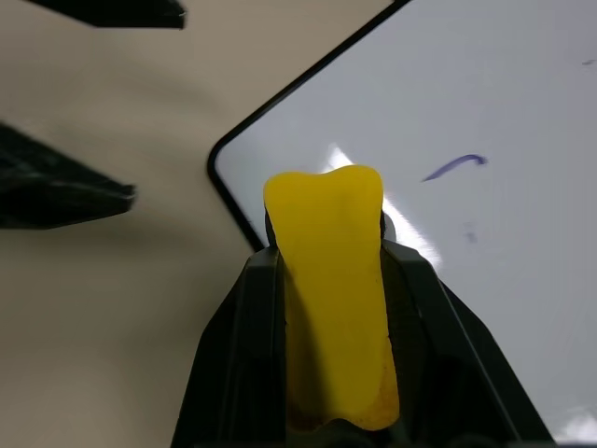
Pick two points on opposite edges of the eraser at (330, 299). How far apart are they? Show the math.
Real span ~ 6.2 cm
Endpoints: (321, 174), (340, 417)
Span in the image = sqrt((340 - 321)**2 + (417 - 174)**2) = 244 px
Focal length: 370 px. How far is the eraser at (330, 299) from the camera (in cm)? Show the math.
Distance from the camera = focal length * real span / span in the image = 370 * 6.2 / 244 = 9.4 cm
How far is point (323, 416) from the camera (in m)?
0.082
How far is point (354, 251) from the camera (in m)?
0.094
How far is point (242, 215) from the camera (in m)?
0.141
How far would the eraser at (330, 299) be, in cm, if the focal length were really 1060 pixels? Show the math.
Distance from the camera = focal length * real span / span in the image = 1060 * 6.2 / 244 = 26.9 cm
